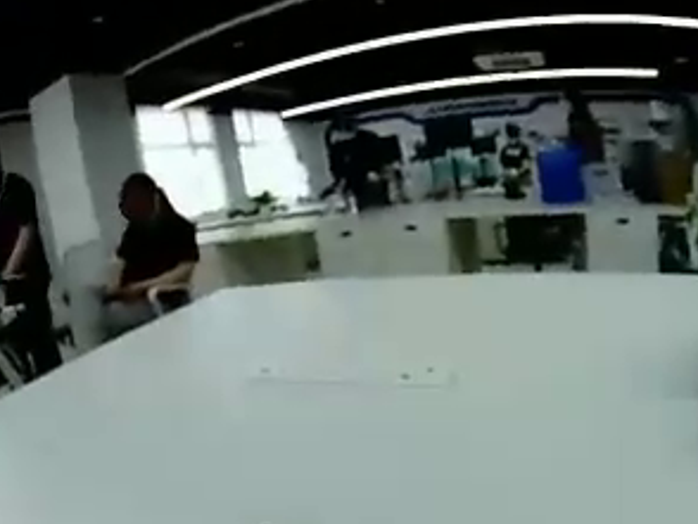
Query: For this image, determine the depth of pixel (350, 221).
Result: 108.9 in
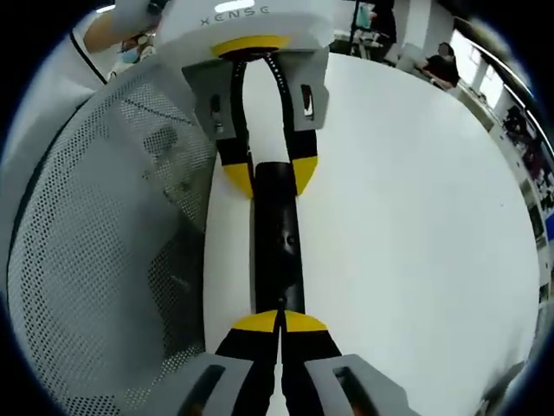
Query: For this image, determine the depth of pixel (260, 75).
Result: 12.5 in
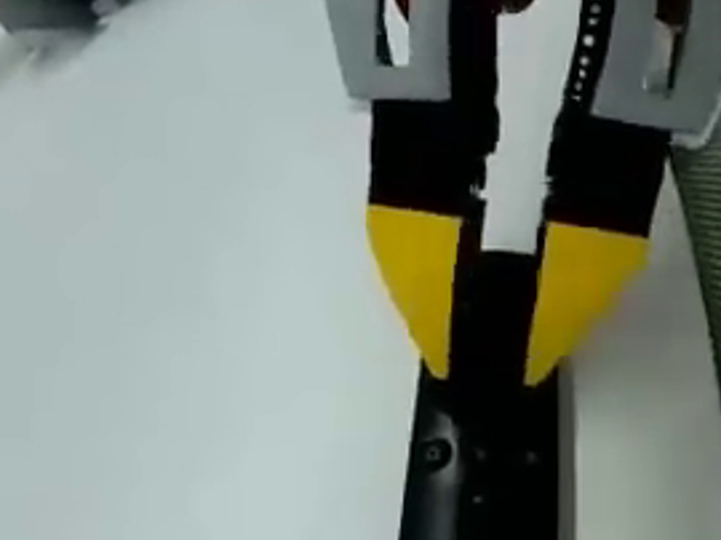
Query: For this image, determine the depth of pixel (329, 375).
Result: 6.8 in
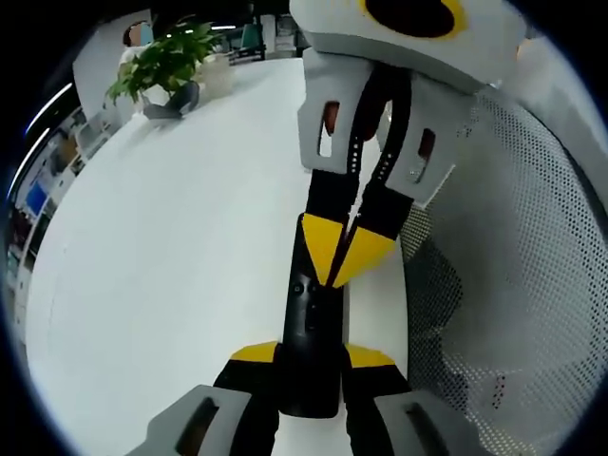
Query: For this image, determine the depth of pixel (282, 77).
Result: 20.2 in
